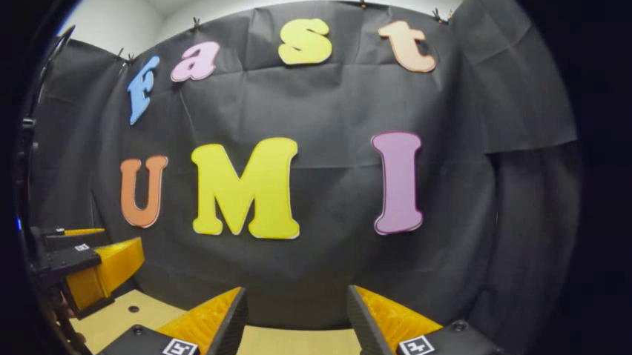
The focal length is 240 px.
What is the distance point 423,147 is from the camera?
693 mm

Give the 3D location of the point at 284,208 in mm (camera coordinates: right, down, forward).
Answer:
(-90, 100, 695)

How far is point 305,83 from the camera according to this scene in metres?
0.736

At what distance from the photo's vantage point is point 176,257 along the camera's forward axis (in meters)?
0.717

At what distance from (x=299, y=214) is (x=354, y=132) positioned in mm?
318

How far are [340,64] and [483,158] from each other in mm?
599

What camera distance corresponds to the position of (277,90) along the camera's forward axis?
73.7 cm

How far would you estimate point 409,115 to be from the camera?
0.705m

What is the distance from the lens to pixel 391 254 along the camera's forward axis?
666 millimetres

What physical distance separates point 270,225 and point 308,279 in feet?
0.723

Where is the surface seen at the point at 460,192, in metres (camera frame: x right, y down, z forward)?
(0.464, 0.039, 0.684)

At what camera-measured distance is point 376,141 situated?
69.5 cm

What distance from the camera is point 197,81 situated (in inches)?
29.98

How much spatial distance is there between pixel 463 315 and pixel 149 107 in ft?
4.961

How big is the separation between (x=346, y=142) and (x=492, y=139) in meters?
0.560

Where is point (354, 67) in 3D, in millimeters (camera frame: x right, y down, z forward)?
(134, -416, 730)

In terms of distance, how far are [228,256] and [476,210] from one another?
2.719ft

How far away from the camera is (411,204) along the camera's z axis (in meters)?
0.672
